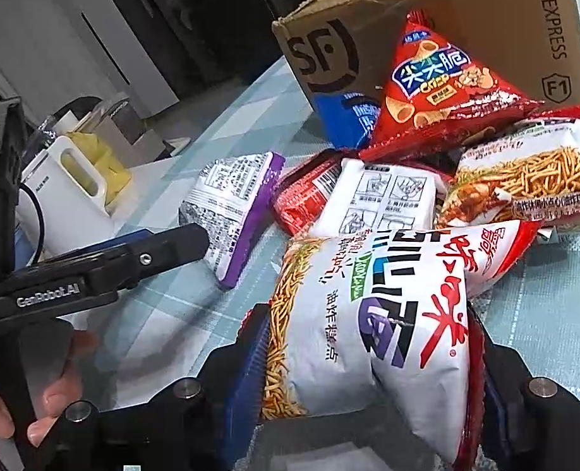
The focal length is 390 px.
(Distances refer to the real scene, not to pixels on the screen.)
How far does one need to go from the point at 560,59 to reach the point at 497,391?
0.600ft

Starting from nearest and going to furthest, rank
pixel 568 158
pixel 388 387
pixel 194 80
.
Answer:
pixel 388 387 < pixel 568 158 < pixel 194 80

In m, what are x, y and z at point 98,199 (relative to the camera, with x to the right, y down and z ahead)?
(-0.419, -0.071, 0.764)

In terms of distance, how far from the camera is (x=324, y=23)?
0.709ft

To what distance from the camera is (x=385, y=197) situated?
0.517 feet

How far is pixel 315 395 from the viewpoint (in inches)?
3.80

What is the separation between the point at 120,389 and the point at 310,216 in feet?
0.60

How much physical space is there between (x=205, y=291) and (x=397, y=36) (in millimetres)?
205

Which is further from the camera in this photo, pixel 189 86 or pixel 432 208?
pixel 189 86

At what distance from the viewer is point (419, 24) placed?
0.579 feet

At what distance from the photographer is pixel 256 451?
15.7cm

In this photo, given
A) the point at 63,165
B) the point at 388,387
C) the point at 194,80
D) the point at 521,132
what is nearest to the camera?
the point at 388,387

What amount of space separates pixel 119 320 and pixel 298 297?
0.25m

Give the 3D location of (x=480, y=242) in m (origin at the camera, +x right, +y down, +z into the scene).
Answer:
(0.056, 0.003, 0.105)

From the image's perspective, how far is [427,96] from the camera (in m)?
0.16

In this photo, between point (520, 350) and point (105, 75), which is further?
point (105, 75)

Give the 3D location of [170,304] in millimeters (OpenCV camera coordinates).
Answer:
(-90, 51, 277)

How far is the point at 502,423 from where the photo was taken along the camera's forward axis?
0.202 ft

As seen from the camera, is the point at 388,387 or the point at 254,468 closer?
the point at 388,387

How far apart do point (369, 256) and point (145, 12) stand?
9.656ft

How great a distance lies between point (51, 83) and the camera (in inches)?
106.00

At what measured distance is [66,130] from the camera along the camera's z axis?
125.8 cm

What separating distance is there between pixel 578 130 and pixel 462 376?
11.9cm
